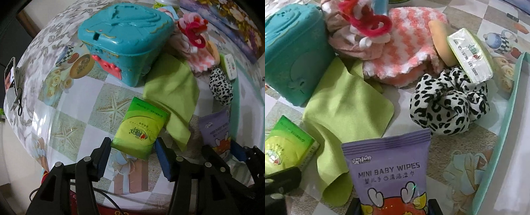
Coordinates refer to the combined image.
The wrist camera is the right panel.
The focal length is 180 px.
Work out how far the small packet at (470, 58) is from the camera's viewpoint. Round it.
About 14 cm.
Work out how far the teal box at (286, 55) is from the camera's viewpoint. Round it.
About 13 cm.
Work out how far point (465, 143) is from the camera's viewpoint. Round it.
About 15 cm.
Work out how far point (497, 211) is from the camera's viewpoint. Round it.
About 12 cm.
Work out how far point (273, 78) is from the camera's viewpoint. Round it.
About 13 cm.
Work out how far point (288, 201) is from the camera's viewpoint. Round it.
About 13 cm.
